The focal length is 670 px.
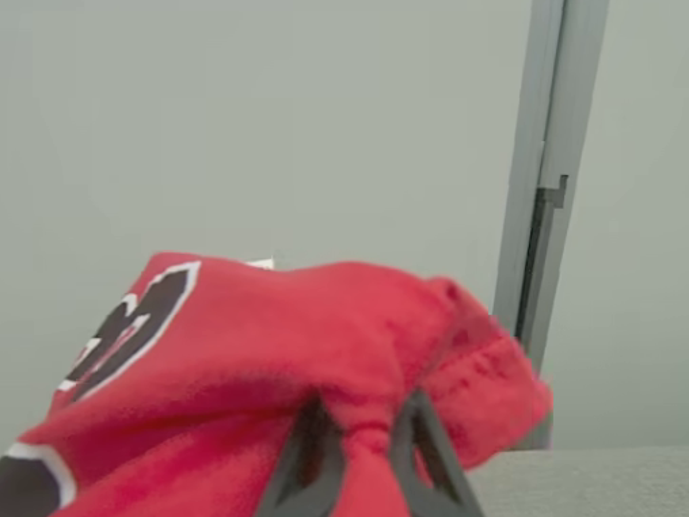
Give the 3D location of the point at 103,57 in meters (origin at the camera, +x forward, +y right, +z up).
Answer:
(0.642, -0.217, 0.179)

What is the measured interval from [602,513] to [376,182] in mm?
407

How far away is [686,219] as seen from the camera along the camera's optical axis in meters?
0.716

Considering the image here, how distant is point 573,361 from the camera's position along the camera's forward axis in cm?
76.6

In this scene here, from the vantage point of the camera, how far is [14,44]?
2.077ft

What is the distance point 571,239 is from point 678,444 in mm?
322

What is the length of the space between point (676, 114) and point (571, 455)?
403 millimetres

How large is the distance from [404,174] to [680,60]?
0.291 metres

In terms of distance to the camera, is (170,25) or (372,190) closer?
(170,25)

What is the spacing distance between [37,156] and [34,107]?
0.044 metres

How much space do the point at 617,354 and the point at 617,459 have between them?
13.65 inches

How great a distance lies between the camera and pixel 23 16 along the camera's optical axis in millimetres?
628

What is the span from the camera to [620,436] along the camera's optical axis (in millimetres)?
800

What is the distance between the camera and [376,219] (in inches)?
27.63

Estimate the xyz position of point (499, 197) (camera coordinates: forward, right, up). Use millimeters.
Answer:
(702, 161, 62)

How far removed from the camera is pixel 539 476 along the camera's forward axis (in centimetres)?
41.9

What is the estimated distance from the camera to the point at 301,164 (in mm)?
681

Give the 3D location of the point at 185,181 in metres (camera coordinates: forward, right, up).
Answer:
(0.678, -0.155, 0.074)

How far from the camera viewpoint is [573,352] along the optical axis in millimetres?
762
